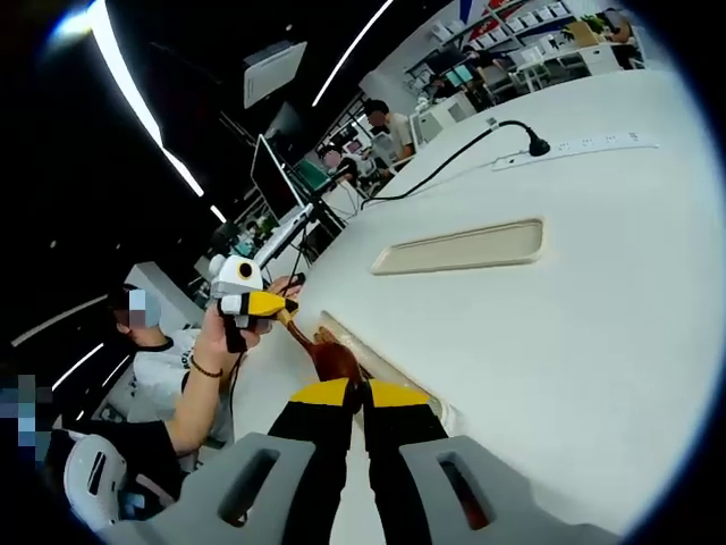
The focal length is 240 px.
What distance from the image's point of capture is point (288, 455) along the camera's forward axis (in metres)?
0.047

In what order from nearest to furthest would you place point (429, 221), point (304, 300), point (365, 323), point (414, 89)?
1. point (365, 323)
2. point (429, 221)
3. point (304, 300)
4. point (414, 89)

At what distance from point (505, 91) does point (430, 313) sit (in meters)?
4.227

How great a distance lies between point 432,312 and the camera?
21.1 centimetres

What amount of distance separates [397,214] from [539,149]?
30.3 centimetres

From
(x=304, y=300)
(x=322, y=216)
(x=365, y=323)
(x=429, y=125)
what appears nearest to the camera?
(x=365, y=323)

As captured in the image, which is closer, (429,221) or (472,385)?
(472,385)

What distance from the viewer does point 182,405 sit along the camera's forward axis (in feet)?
1.012

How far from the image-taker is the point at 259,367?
39.4 centimetres

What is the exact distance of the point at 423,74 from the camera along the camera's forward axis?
3587 mm

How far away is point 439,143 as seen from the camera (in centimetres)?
71.3

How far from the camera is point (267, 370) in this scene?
361mm

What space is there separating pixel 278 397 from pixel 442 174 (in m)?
0.513

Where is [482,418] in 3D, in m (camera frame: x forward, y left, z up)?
(0.110, -0.074, -0.088)

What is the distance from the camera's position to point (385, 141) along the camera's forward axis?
3.347 metres

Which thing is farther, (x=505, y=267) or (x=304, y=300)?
(x=304, y=300)

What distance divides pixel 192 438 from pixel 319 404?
1.561ft

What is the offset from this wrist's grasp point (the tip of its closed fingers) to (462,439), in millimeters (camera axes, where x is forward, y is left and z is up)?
(-76, -18, 7)

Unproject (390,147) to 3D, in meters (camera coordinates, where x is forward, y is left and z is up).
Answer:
(3.350, -0.481, 1.962)

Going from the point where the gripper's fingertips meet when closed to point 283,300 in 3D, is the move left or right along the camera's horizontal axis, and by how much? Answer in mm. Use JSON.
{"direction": "left", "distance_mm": 94}

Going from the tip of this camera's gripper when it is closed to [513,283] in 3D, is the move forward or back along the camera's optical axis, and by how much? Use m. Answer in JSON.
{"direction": "forward", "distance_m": 0.037}

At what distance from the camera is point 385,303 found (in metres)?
0.276

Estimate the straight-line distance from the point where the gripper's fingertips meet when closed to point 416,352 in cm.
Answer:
7.3

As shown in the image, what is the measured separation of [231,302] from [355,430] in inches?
8.04

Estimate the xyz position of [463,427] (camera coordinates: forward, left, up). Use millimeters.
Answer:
(113, -63, -95)

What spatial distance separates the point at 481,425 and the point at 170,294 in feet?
17.831

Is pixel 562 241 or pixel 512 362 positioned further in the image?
pixel 562 241
